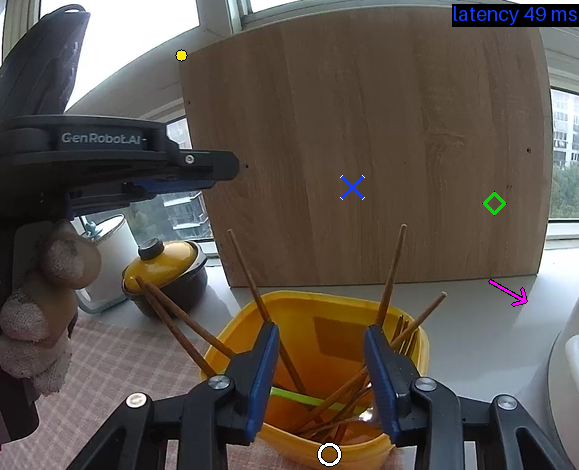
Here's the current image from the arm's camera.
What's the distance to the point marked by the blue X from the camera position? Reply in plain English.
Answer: Somewhere near 37.5 cm.
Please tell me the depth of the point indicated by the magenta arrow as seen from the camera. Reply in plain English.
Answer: Somewhere near 29.9 cm.
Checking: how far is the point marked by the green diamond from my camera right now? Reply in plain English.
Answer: It's roughly 32.0 cm from the lens.
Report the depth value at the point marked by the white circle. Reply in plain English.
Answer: About 10.7 cm from the camera.
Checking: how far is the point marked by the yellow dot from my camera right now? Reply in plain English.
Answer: 38.2 cm from the camera.
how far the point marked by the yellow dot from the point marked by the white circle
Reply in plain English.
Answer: Just about 54.0 cm.
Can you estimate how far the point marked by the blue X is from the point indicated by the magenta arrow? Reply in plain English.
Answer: Straight line: 31.7 cm.
